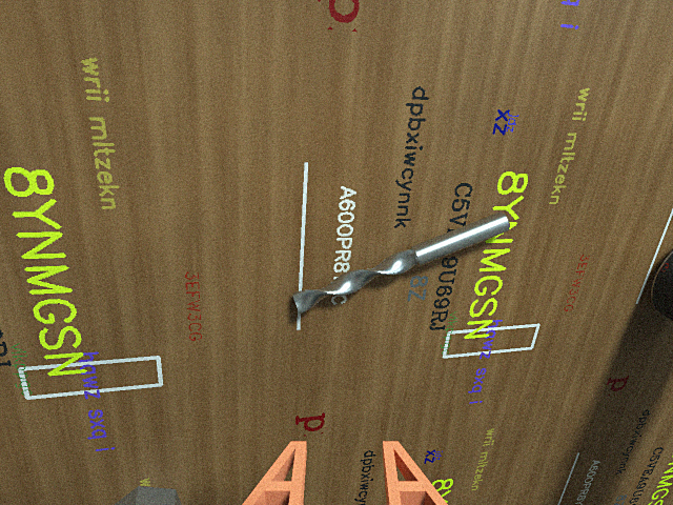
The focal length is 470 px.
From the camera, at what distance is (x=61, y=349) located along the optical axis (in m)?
0.197

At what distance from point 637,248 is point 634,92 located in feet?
0.279

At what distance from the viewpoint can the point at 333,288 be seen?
208 millimetres

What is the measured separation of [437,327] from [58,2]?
203 millimetres

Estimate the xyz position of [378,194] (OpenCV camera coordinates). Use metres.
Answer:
(0.018, -0.025, 0.202)

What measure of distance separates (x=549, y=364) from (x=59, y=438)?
256mm

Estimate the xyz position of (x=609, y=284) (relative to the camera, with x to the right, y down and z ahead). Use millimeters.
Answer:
(148, 17, 258)

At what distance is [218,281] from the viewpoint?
0.201 meters

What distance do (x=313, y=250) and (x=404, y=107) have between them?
0.070 m

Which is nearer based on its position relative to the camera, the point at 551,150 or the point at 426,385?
the point at 551,150

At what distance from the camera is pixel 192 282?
19.8 cm

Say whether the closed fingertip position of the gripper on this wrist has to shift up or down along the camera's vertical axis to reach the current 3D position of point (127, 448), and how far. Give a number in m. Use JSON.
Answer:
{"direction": "down", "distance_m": 0.039}

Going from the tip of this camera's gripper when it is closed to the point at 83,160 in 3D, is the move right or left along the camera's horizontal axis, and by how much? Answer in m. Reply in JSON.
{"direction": "left", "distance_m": 0.092}

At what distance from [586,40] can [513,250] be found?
0.313ft

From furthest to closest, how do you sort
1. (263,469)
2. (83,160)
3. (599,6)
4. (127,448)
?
(263,469) > (127,448) > (599,6) > (83,160)

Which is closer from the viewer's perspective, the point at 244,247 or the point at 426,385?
the point at 244,247

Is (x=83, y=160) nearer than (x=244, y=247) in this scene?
Yes

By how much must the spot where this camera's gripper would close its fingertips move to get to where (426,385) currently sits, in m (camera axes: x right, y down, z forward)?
(0.046, 0.017, 0.123)

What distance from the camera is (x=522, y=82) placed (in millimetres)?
196

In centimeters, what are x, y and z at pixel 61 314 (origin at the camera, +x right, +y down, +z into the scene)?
(-11.0, 2.5, 19.0)

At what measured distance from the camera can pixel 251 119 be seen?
0.177 m

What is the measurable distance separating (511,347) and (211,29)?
0.213 meters

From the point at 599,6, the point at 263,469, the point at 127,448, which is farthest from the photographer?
the point at 263,469

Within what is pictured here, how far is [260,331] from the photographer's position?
217 mm

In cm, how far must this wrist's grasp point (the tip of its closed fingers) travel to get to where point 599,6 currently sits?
19.4

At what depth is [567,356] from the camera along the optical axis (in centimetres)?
27.4

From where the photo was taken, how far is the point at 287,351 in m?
0.225
